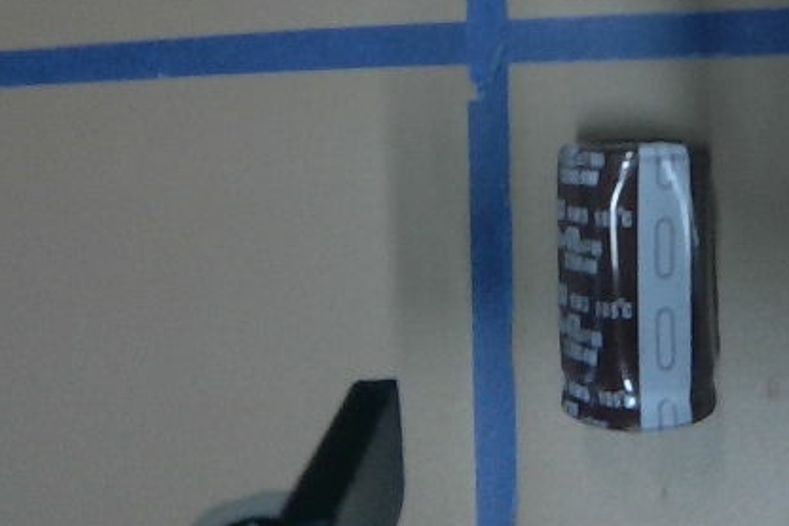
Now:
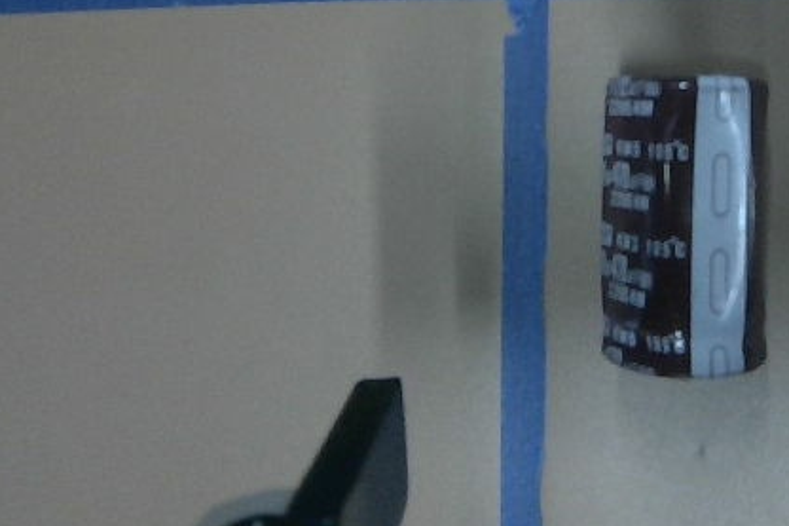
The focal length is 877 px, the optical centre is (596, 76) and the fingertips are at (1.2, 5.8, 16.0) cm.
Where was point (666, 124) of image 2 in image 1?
[611, 192]
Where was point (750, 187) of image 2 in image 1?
[693, 246]
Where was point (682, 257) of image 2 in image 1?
[628, 318]
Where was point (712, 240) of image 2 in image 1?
[657, 300]
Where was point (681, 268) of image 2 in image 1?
[629, 328]
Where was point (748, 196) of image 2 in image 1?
[692, 255]
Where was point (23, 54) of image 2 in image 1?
[17, 122]
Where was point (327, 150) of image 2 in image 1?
[303, 209]
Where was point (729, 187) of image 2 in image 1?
[672, 249]
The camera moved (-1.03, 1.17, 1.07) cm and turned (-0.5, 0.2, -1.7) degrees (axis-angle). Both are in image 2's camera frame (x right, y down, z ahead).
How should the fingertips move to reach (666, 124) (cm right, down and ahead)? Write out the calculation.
Match in image 1: (611, 192)
Lens distortion: small
Corrected for the turn = (611, 192) rotated by (0.5, -0.2, 1.7) degrees = (605, 185)
Parallax in x = 605 − 666 = -61 px
Pixels from centre = 605 − 596 = 9 px
Depth = (focal length × move right − pixels from centre × move ahead) / parallax = (877 × (-1.03) − 9 × 1.07) / (-61) = (-903.31 − 9.63) / (-61) = -912.94 / (-61) = 15.0 cm
Right of the camera = (x − centre x) × depth / focal length = (666 − 596) × 15.0 / 877 = 1.2 cm
Down from the camera = (y − centre y) × depth / focal length = (124 − 76) × 15.0 / 877 = 0.8 cm
From the fingertips = (right, down, depth) − fingertips = (1.2, 0.8, 15.0) − (1.2, 5.8, 16.0) = (0.0, -5.0, -1.0) cm
Would closing now pinch that exact spot? no
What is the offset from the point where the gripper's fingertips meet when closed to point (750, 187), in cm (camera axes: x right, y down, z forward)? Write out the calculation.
Match in image 1: (693, 246)
Lens distortion: small
Corrected for the turn = (693, 246) rotated by (0.5, -0.2, 1.7) degrees = (685, 241)
Parallax in x = 685 − 750 = -65 px
Pixels from centre = 685 − 596 = 89 px
Depth = (focal length × move right − pixels from centre × move ahead) / parallax = (877 × (-1.03) − 89 × 1.07) / (-65) = (-903.31 − 95.23) / (-65) = -998.54 / (-65) = 15.4 cm
Right of the camera = (x − centre x) × depth / focal length = (750 − 596) × 15.4 / 877 = 2.7 cm
Down from the camera = (y − centre y) × depth / focal length = (187 − 76) × 15.4 / 877 = 1.9 cm
From the fingertips = (right, down, depth) − fingertips = (2.7, 1.9, 15.4) − (1.2, 5.8, 16.0) = (1.5, -3.9, -0.6) cm
Would closing now pinch that exact spot? no
